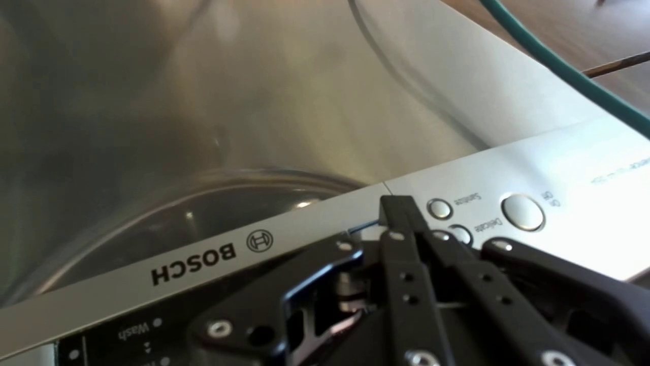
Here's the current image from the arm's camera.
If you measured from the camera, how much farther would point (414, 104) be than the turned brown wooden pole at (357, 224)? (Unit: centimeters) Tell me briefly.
I don't see the turned brown wooden pole anywhere in the frame.
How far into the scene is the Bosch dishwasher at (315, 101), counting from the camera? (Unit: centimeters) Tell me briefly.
The estimated depth of the Bosch dishwasher at (315, 101) from the camera is 26.3 cm.
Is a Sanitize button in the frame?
Yes
